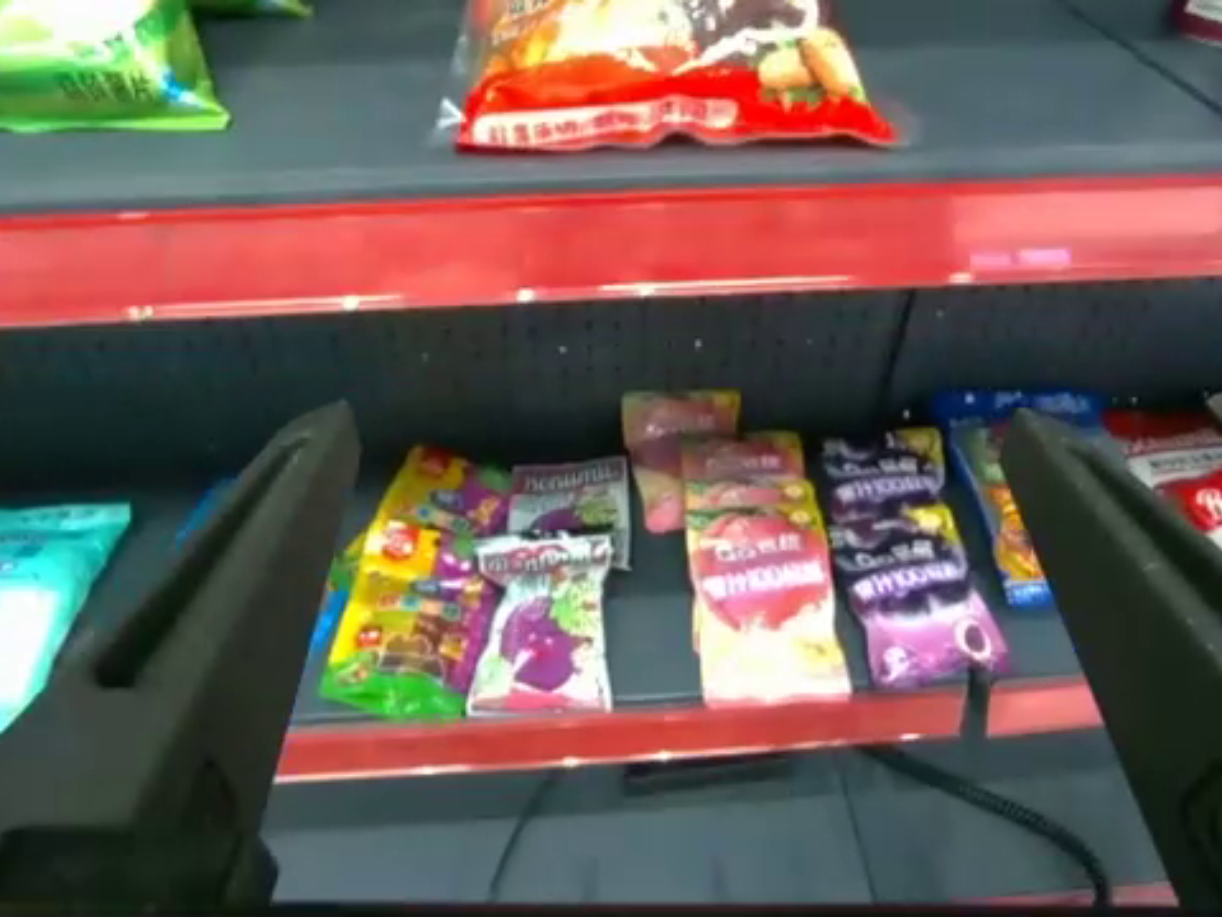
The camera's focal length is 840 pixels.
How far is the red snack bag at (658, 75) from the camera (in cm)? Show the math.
Physical size ≈ 15.5 cm
Opposite edges: (469, 75), (859, 75)
Apparent size = 859 − 469 = 390 px
Depth = focal length × physical size / apparent size = 840 × 15.5 / 390 = 33.4 cm
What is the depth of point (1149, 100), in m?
0.371
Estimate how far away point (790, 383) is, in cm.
78.3
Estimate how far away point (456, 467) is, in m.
0.755
